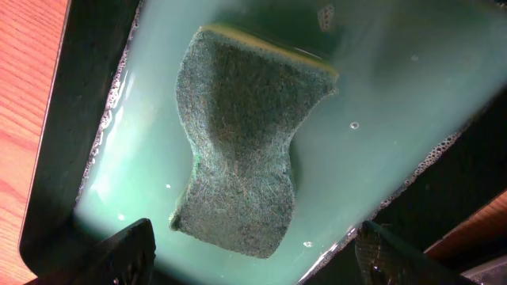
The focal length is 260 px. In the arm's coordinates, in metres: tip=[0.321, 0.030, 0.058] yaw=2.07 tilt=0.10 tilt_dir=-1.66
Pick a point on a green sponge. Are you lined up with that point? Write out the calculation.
Green sponge: at (241, 142)
Going straight down, the gripper lands at: (261, 166)
Offset right in the image: about -0.010 m
Offset up in the image: about 0.015 m
Image right, in the arm's axes = (cos(yaw), sin(yaw)) = (cos(2.07), sin(2.07)) = (-0.479, 0.878)
Image up, in the arm's axes = (-sin(yaw), cos(yaw)) = (-0.878, -0.479)
Move = offset right * image right + offset up * image up = -0.010 * (-0.479, 0.878) + 0.015 * (-0.878, -0.479) = (-0.008, -0.016) m
New position = tip + move = (0.321, 0.030) + (-0.008, -0.016) = (0.313, 0.014) m
Distance to move = sqrt((-0.008)^2 + (-0.016)^2) = 0.018 m
Lined up (within 0.02 m)? 0.018 < 0.02, so yes
